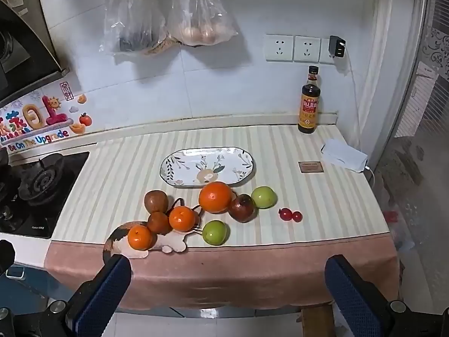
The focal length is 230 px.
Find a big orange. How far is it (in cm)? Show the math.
Position in the image: (215, 199)
Opposite edges: (208, 211), (222, 182)
Apparent size = √((222 − 208)² + (211 − 182)²) = 32 px
Physical size ≈ 8.0 cm
Distance = focal length × physical size ÷ apparent size = 230 × 8.0 ÷ 32 = 57.5 cm
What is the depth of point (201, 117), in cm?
82.0
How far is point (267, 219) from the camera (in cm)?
57.7
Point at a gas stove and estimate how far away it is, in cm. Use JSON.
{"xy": [28, 194], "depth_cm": 66.0}
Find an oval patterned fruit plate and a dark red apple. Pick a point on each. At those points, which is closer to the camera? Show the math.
Oval patterned fruit plate: at (228, 165), depth ≈ 70.2 cm
Dark red apple: at (243, 207), depth ≈ 54.1 cm
Compare the depths: 54.1 < 70.2
Answer: dark red apple
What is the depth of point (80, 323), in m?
0.061
